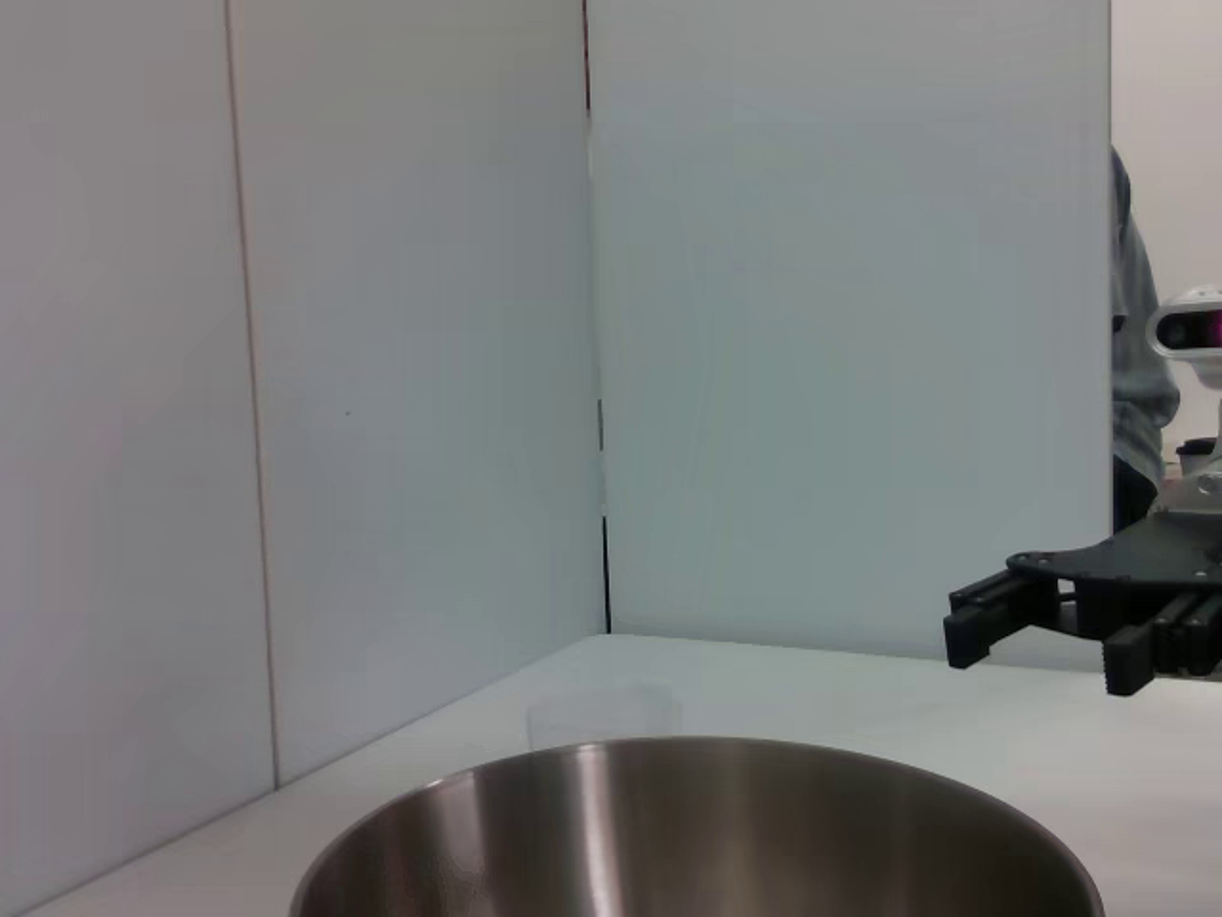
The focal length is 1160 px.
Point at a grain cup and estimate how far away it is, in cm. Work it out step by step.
Location: (602, 723)
Edge pixels: (527, 724), (681, 706)
Size in pixels = sqrt((681 - 527)**2 + (724 - 706)**2) = 155 px
Actual size ~ 10.6 cm
Depth = focal length * actual size / size in pixels = 1160 * 10.6 / 155 = 79.3 cm
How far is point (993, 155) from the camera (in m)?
0.851
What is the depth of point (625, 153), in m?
0.997
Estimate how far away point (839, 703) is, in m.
0.774
